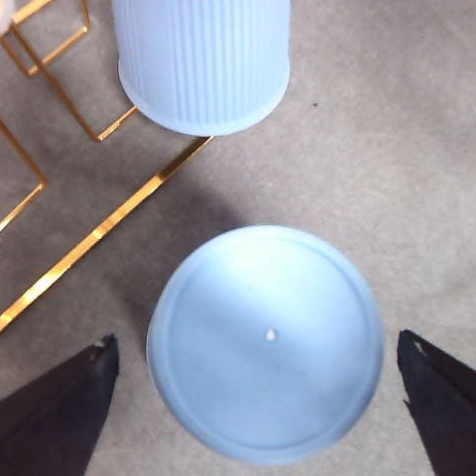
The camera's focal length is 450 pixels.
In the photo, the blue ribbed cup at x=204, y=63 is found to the left of the gripper.
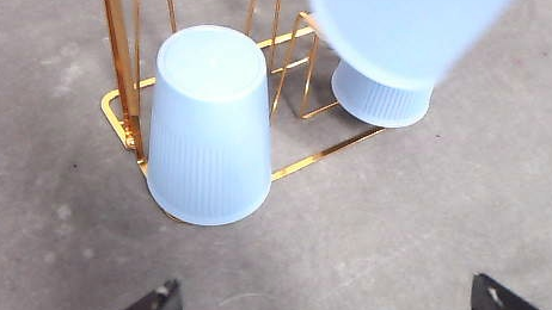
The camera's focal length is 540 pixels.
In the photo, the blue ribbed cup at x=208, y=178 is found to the left of the gripper.
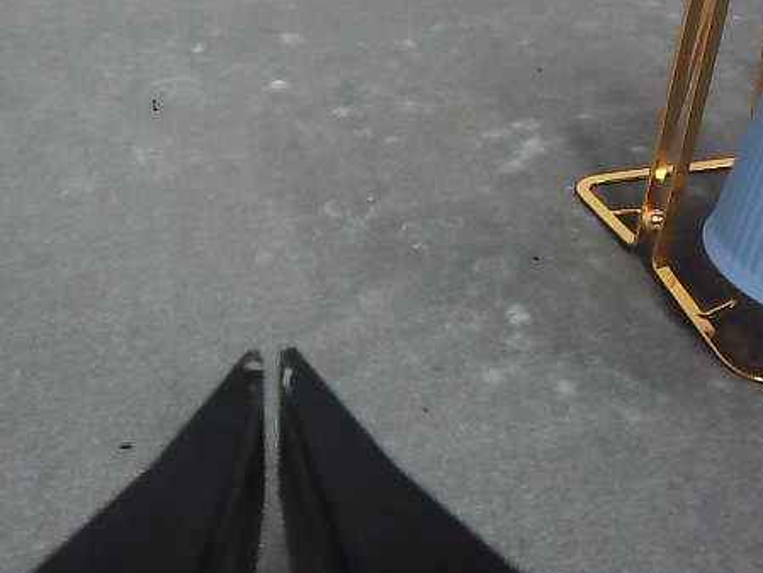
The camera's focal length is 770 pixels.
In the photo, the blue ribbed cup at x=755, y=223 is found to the right of the gripper.
